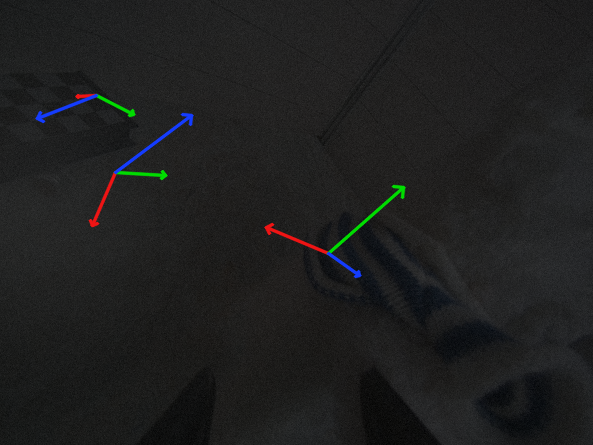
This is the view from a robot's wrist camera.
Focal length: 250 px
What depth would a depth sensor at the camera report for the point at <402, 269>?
0.090 m from the camera.

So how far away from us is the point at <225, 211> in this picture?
Maybe 0.468 m.

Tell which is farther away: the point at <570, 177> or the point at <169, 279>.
the point at <169, 279>

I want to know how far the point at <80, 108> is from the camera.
Looks like 0.369 m.

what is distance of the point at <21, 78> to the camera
About 0.341 m.

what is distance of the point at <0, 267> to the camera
Somewhere near 0.244 m.

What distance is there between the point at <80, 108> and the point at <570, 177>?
It comes to 0.522 m.

